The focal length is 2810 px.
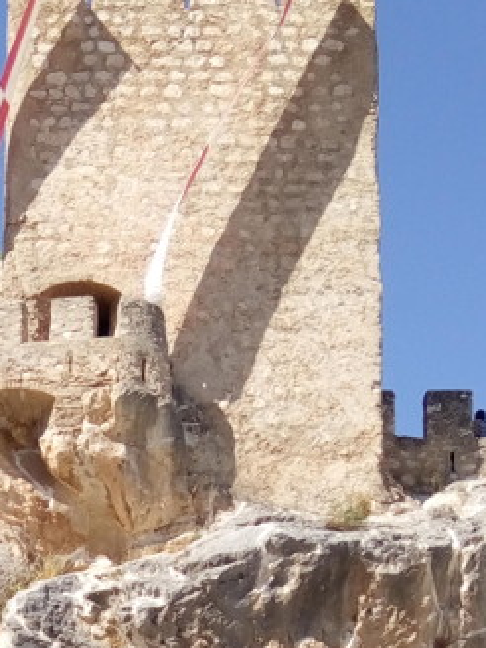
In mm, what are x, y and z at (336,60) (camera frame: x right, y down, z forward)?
(978, -2750, 29477)

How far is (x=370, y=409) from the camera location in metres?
28.0

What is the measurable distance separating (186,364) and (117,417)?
1450mm

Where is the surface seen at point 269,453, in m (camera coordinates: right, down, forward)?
(0.26, 1.28, 27.82)

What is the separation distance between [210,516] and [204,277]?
8.80 feet

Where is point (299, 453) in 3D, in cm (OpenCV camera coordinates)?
(56, 128, 2781)

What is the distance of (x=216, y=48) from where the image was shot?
29.5 meters

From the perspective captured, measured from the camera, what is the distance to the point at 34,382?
27451mm

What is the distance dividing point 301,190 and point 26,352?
3.45 meters

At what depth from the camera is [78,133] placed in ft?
96.0

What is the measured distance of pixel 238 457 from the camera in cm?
2779

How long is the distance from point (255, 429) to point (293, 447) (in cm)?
42

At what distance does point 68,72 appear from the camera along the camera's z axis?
96.8ft

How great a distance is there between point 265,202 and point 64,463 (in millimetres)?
3702

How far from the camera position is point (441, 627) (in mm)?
26603

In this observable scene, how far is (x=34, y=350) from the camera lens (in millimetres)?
27604

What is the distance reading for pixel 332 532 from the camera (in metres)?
26.8

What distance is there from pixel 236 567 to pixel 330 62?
237 inches
